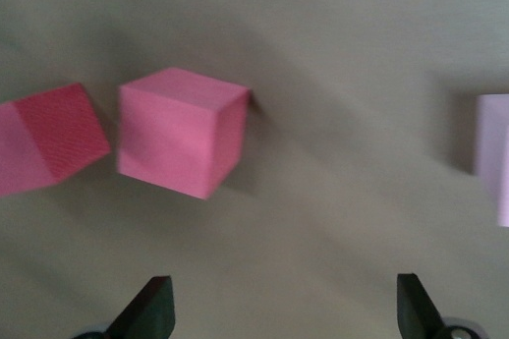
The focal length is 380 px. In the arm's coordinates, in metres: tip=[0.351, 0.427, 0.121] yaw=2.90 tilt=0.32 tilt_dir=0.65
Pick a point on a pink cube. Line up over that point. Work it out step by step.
Pink cube: pixel (49, 135)
Where the gripper would land: (329, 162)
Gap right in the image ≈ -0.178 m
Gap up in the image ≈ 0.031 m
Image right, in the arm's axes = (cos(yaw), sin(yaw)) = (cos(2.90), sin(2.90)) = (-0.971, 0.239)
Image up, in the arm's axes = (-sin(yaw), cos(yaw)) = (-0.239, -0.971)
Move = gap right × image right + gap up × image up = -0.178 × (-0.971, 0.239) + 0.031 × (-0.239, -0.971) = (0.165, -0.073) m
New position = tip + move = (0.351, 0.427) + (0.165, -0.073) = (0.516, 0.354) m
Length of the move = √(0.165² + (-0.073)²) = 0.180 m
Lined up already (within 0.02 m)? 0.180 ≥ 0.02, so no
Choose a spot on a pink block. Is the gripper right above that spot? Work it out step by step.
Pink block: pixel (183, 117)
Where the gripper would land: (329, 162)
Gap right in the image ≈ -0.075 m
Gap up in the image ≈ 0.049 m
Image right, in the arm's axes = (cos(yaw), sin(yaw)) = (cos(2.90), sin(2.90)) = (-0.971, 0.239)
Image up, in the arm's axes = (-sin(yaw), cos(yaw)) = (-0.239, -0.971)
Move = gap right × image right + gap up × image up = -0.075 × (-0.971, 0.239) + 0.049 × (-0.239, -0.971) = (0.061, -0.066) m
New position = tip + move = (0.351, 0.427) + (0.061, -0.066) = (0.412, 0.361) m
Length of the move = √(0.061² + (-0.066)²) = 0.090 m
Lined up (within 0.02 m)? 0.090 ≥ 0.02, so no
